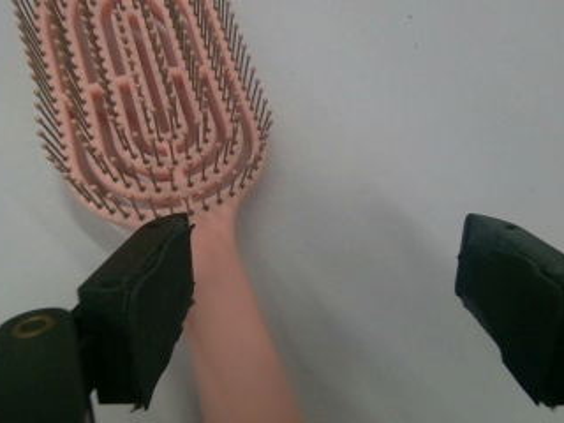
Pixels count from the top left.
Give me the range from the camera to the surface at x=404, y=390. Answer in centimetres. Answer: 13.2 cm
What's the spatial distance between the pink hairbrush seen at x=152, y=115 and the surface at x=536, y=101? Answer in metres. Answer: 0.180 m
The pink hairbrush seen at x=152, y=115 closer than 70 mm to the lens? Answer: No
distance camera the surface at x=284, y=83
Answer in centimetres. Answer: 16.5 cm
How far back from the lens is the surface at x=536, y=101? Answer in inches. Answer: 7.3 in
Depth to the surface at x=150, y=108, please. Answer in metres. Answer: 0.139 m
